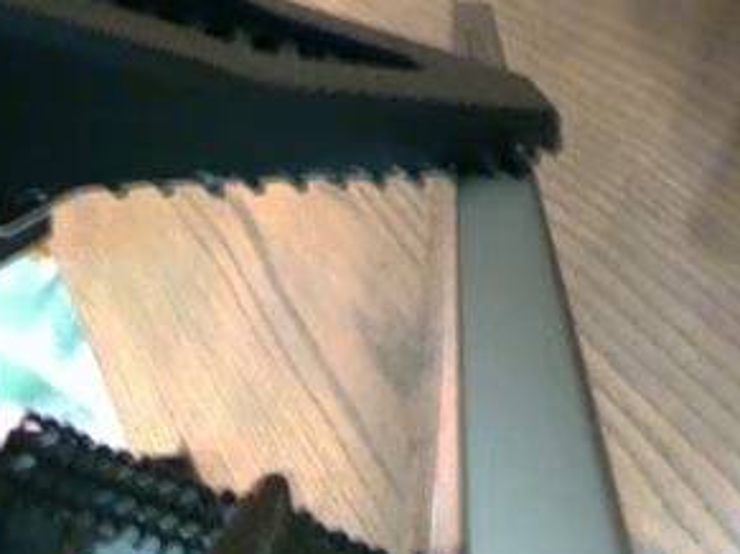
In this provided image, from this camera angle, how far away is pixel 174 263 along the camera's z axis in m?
0.51

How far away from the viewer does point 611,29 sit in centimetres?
24.3

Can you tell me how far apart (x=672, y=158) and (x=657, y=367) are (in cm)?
5.7

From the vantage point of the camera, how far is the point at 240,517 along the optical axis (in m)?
0.08

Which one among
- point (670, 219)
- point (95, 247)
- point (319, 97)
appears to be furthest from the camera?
point (95, 247)

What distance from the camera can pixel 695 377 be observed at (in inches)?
8.58

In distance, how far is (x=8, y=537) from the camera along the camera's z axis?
138 millimetres

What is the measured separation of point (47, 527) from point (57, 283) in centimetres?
73.7

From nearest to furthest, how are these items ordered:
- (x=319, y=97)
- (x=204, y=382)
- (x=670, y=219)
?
(x=319, y=97) < (x=670, y=219) < (x=204, y=382)

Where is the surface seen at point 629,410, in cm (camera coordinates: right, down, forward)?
(7.3, 3.7, 23.5)

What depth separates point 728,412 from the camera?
0.690 feet

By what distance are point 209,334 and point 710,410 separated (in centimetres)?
30.7

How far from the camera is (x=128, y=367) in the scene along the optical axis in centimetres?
57.2

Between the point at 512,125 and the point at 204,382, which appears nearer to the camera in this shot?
the point at 512,125

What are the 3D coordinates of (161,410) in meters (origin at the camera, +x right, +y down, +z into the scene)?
(-0.130, 0.083, 0.520)

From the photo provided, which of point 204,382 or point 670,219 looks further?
point 204,382

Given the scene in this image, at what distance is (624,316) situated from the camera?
0.24 meters

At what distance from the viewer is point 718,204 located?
0.702ft

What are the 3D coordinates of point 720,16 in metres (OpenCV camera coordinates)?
(0.093, -0.069, 0.214)

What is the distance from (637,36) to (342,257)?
0.16 metres

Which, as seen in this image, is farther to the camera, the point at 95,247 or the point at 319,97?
the point at 95,247

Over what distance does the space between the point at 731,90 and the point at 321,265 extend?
202mm

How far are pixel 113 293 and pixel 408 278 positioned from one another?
0.35 meters
